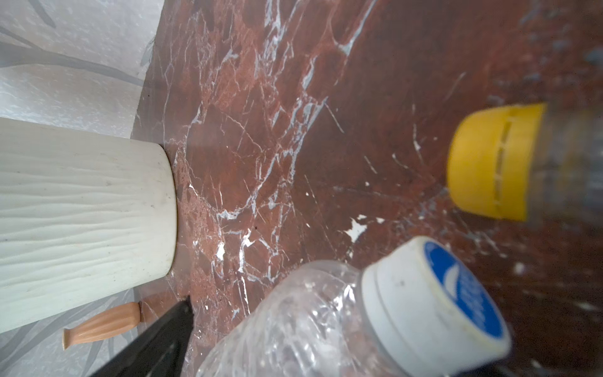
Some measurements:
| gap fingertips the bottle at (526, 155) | 92 millimeters |
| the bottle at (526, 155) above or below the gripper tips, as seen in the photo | above |
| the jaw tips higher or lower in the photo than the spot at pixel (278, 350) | higher |
